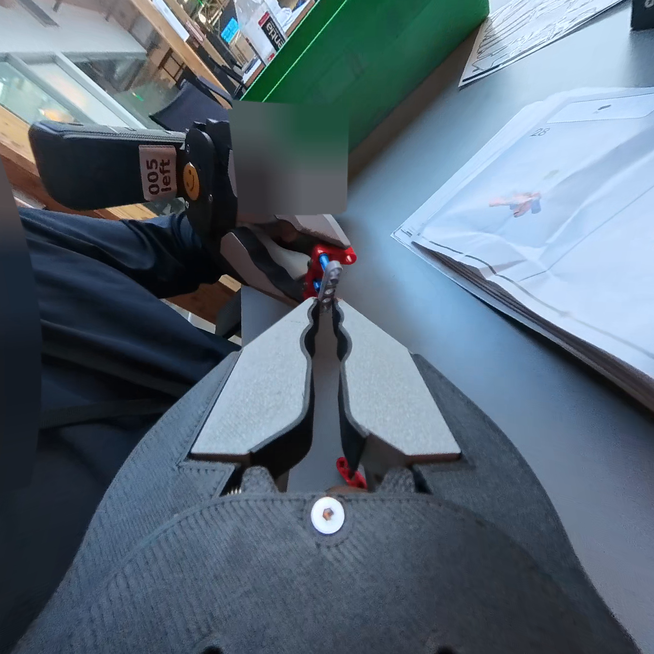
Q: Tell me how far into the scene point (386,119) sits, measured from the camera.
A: 12.6 in
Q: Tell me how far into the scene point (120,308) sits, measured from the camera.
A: 11.2 in
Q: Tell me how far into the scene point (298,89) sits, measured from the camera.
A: 10.9 in
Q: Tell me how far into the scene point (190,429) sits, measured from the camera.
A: 2.7 in
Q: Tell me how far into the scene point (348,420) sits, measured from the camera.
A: 2.8 in
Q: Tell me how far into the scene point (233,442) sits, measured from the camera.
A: 2.6 in
